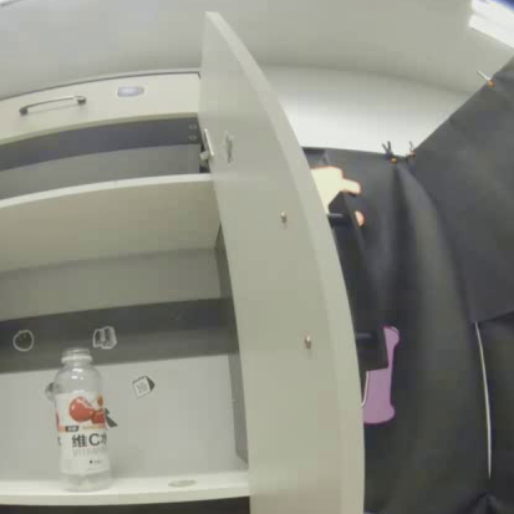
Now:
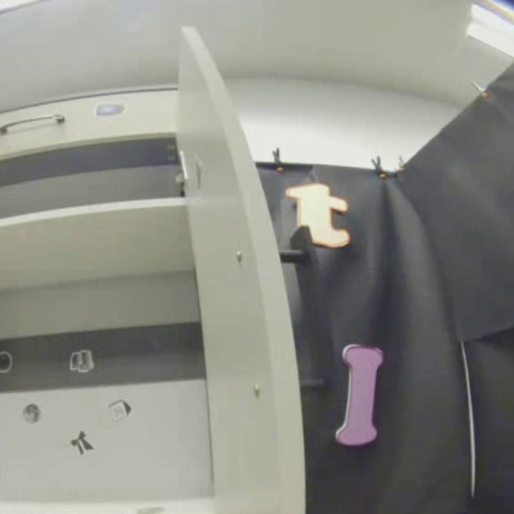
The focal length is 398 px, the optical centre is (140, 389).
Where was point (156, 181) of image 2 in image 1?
[177, 159]
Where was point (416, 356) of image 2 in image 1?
[431, 336]
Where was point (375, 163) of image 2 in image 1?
[385, 148]
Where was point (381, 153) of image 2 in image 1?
[391, 138]
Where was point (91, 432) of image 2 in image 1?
[115, 409]
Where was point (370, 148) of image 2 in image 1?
[380, 133]
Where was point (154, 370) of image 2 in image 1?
[178, 346]
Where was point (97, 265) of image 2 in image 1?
[119, 243]
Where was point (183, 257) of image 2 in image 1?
[206, 232]
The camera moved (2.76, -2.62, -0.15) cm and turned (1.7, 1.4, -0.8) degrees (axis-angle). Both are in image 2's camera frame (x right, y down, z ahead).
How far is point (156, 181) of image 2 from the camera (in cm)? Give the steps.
In image 1: (177, 159)
Lens distortion: too large to triangulate
Estimated depth: about 61.6 cm
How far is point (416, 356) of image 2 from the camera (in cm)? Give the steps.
In image 1: (431, 336)
Lens distortion: too large to triangulate
Estimated depth: about 90.2 cm
